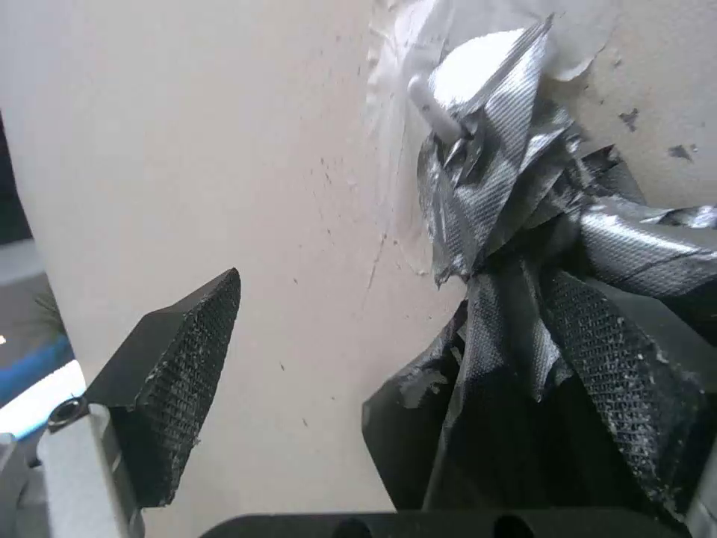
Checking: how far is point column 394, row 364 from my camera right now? Roughly 22.4 cm.
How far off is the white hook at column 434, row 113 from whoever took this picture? Roughly 12.5 cm.
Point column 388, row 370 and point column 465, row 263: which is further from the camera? Point column 388, row 370.
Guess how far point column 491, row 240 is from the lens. Roughly 11.9 cm.
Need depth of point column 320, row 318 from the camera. Roughly 26.6 cm.
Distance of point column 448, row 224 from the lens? Roughly 12.9 cm.
